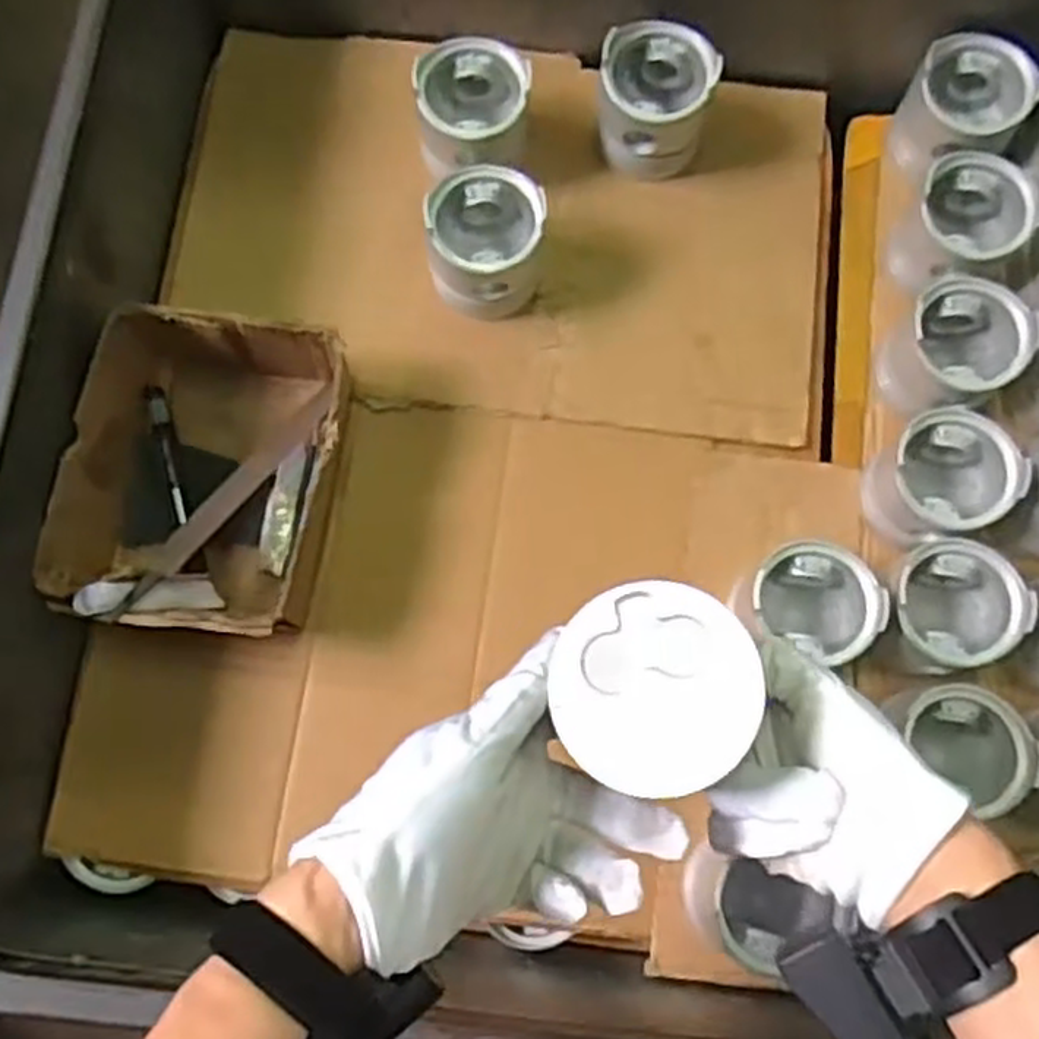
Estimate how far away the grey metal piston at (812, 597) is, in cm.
69.5
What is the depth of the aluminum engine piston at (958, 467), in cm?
72.5
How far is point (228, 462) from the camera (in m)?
0.676
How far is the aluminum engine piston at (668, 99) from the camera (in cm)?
79.2
